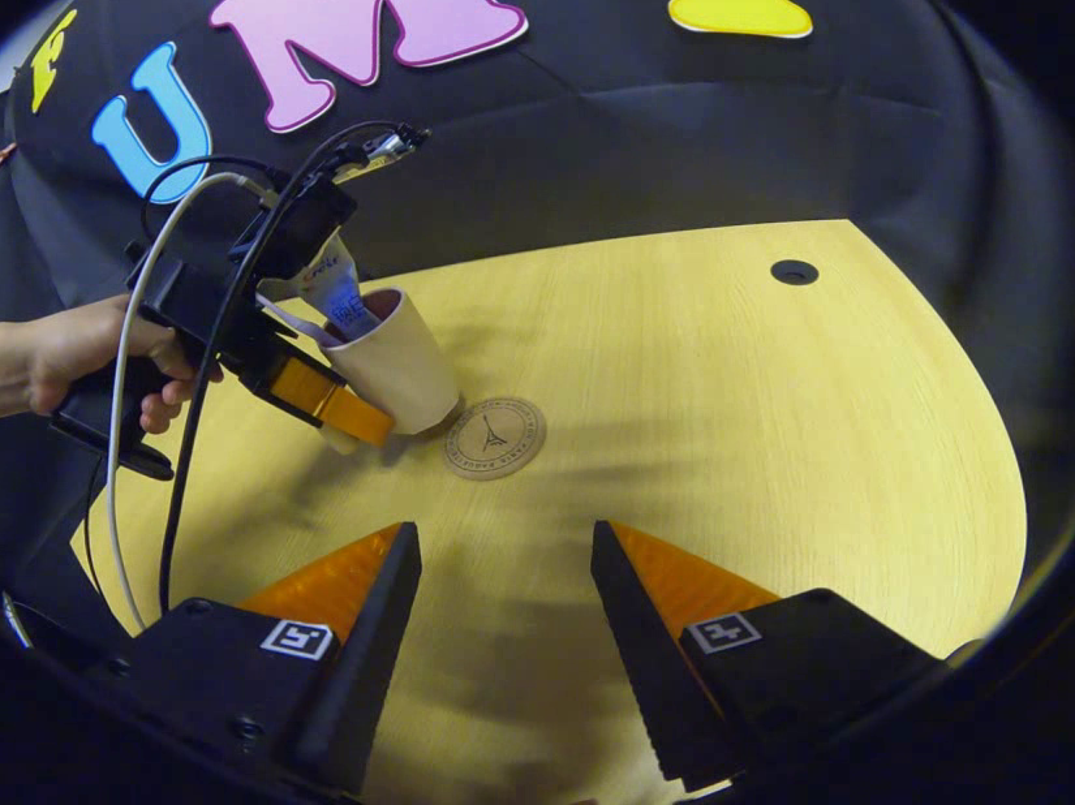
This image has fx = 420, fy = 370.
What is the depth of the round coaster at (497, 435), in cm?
34.1
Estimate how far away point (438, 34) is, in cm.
33.5
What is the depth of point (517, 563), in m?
0.231
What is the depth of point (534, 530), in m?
0.247
